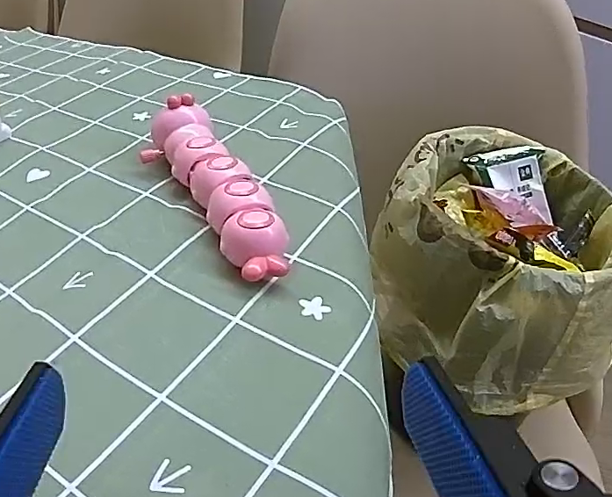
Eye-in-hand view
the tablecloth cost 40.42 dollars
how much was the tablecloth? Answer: 40.42 dollars
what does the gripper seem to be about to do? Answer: probably pick up the toy on the table
Find the distance between point (453, 342) and the camera. Report lengths in centimeters. Answer: 39.4
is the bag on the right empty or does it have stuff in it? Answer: it has wrappers and packets in it
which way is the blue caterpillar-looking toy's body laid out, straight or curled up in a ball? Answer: fairly straight, but it's pink, not blue
